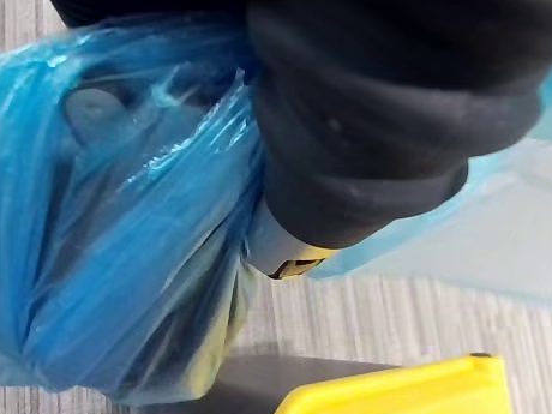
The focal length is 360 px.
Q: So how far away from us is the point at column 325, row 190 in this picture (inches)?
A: 2.8 inches
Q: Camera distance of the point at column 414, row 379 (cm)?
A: 35.1 centimetres
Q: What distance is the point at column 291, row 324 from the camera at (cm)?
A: 77.9 centimetres
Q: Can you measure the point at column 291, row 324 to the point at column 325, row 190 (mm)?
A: 752 millimetres
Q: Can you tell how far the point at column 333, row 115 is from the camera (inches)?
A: 2.4 inches
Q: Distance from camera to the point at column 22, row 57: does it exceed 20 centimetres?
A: no
